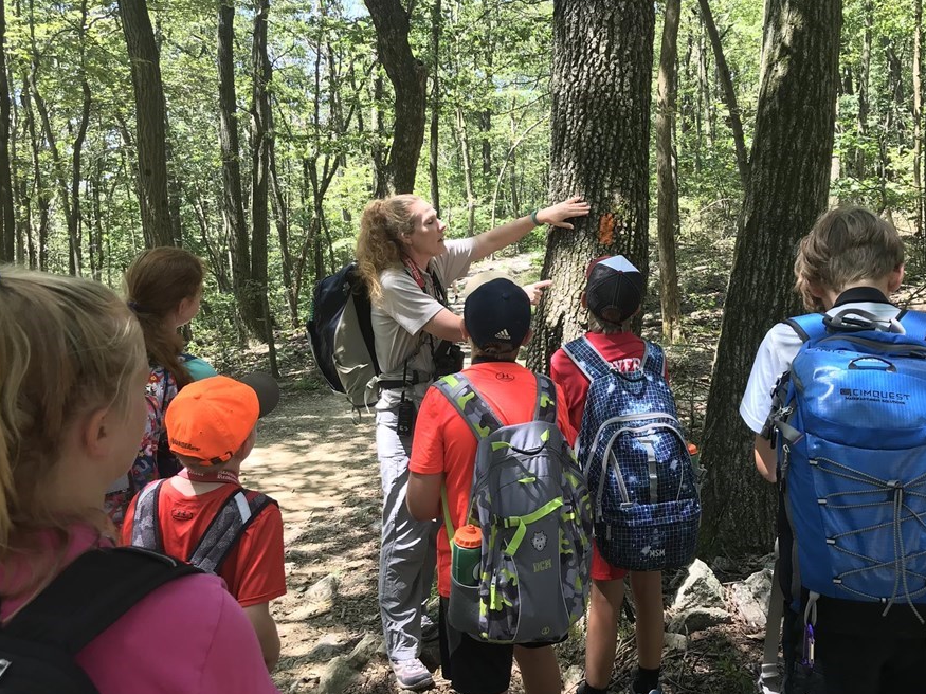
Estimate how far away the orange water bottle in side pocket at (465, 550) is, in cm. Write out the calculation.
Endpoints: (467, 524), (466, 585)
Actual span ~ 19.2 cm
Apparent span = sqrt((467 - 466)**2 + (585 - 524)**2) = 61 px
Focal length ~ 680 px
Depth = focal length * actual span / apparent span = 680 * 19.2 / 61 = 214.0 cm
